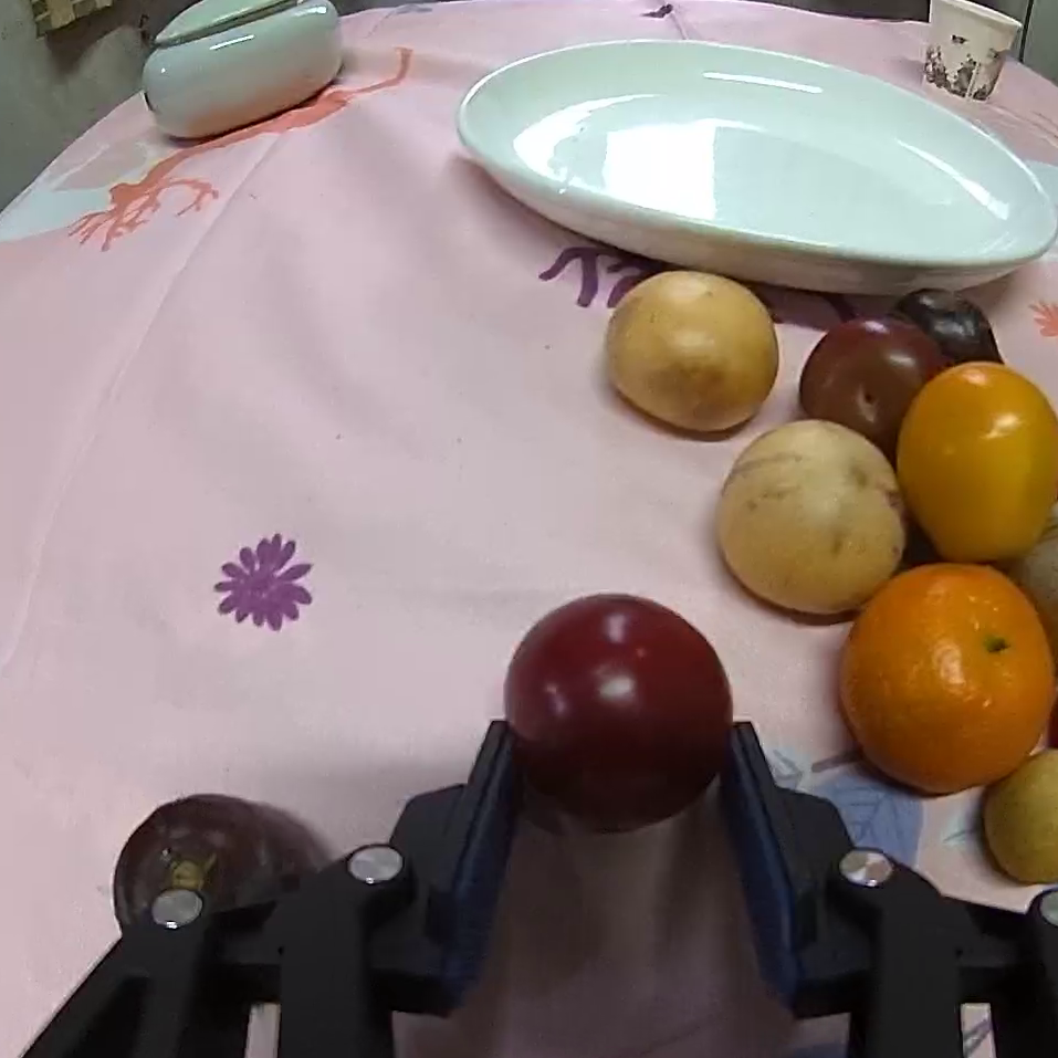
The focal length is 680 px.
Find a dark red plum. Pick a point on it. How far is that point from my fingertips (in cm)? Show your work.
Where the fingertips would meet: pixel (615, 742), depth ~ 13.1 cm
Dark red plum: pixel (615, 709), depth ~ 10.1 cm
Ahead = object depth - fingertip depth = 10.1 - 13.1 = -3.0 cm
Right of the fingertips ~ 0.0 cm
Down from the fingertips ~ -1.3 cm
Total distance = sqrt(ahead**2 + right**2 + down**2) = sqrt((-3.0)**2 + 0.0**2 + (-1.3)**2) = 3.3 cm
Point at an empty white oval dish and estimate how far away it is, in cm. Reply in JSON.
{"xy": [763, 160], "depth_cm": 26.3}
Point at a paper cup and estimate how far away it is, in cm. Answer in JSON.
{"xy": [969, 44], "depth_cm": 32.5}
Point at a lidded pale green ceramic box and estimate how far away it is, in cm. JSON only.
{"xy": [243, 55], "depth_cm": 27.0}
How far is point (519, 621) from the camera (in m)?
0.144
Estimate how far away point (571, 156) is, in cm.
25.3
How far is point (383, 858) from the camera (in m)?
0.078
